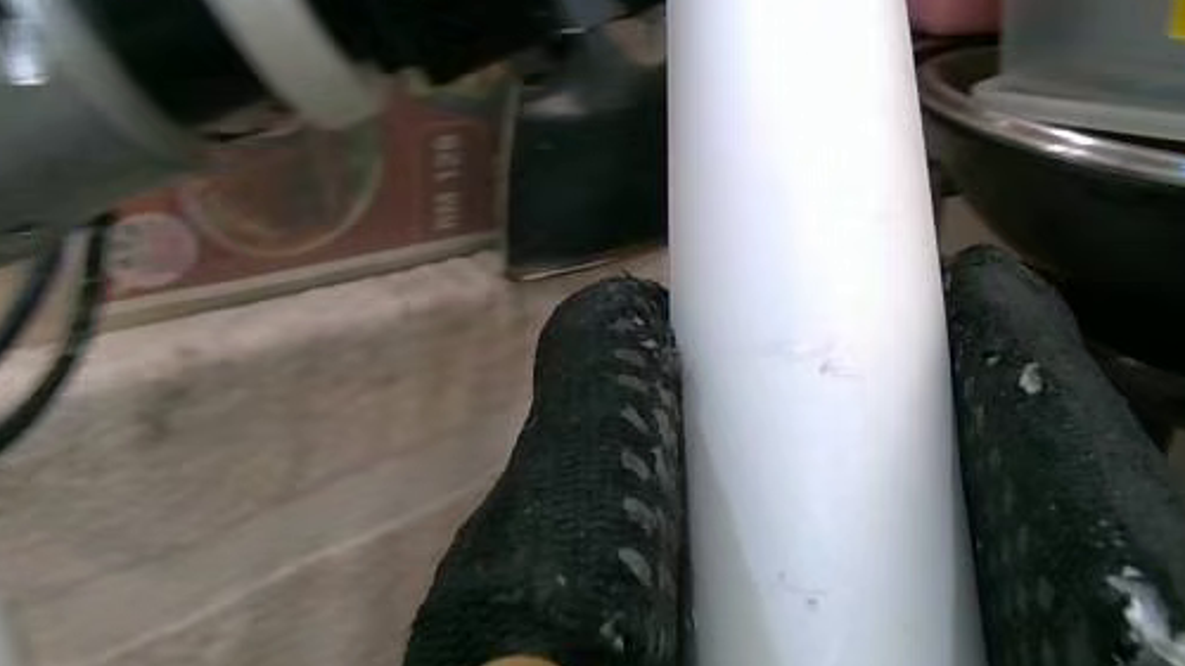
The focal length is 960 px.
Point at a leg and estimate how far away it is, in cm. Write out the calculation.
Pixel: (809, 169)
Opposite edges: (672, 267), (937, 259)
Apparent span = √((937 − 672)² + (267 − 259)²) = 265 px
Actual span ≈ 2.4 cm
Depth = focal length × actual span / apparent span = 960 × 2.4 / 265 = 8.7 cm
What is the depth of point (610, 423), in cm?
7.0
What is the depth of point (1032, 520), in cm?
6.5
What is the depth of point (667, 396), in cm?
7.7
